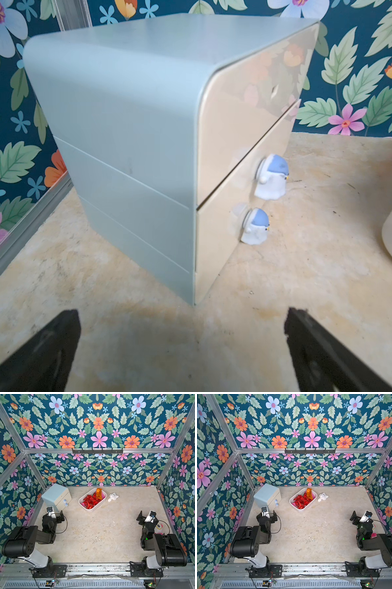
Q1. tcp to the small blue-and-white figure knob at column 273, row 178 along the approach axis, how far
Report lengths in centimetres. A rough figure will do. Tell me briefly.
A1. Looks like 9 cm.

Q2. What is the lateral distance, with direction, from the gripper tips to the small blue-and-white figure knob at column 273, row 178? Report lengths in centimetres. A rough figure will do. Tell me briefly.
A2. 6 cm right, approximately.

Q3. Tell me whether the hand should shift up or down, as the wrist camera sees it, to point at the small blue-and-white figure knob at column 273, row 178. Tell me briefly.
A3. Up, in the image.

